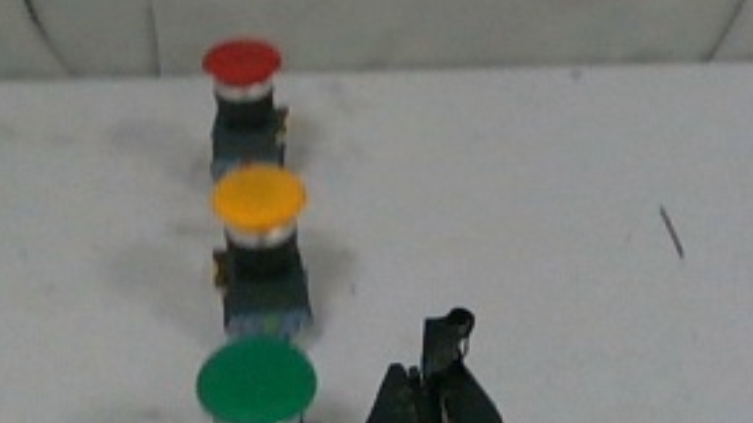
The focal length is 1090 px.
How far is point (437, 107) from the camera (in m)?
0.615
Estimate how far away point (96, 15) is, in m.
0.622
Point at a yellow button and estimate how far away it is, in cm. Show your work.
Location: (255, 197)
Edges: (214, 197), (304, 197)
Size in pixels = 304 - 214 = 90 px
True size ≈ 3.5 cm
Distance from the camera = focal length × true size / size in pixels = 1090 × 3.5 / 90 = 42.4 cm
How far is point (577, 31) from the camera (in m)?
0.632
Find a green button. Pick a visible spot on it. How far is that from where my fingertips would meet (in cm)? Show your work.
Where the fingertips would meet: at (376, 386), depth ≈ 10.0 cm
Green button: at (255, 386), depth ≈ 33.4 cm
Ahead = object depth - fingertip depth = 33.4 - 10.0 = 23.4 cm
Right of the fingertips ≈ -1.9 cm
Down from the fingertips ≈ 5.3 cm
Straight-line distance = √(ahead² + right² + down²) = √(23.4² + (-1.9)² + 5.3²) = 24.1 cm
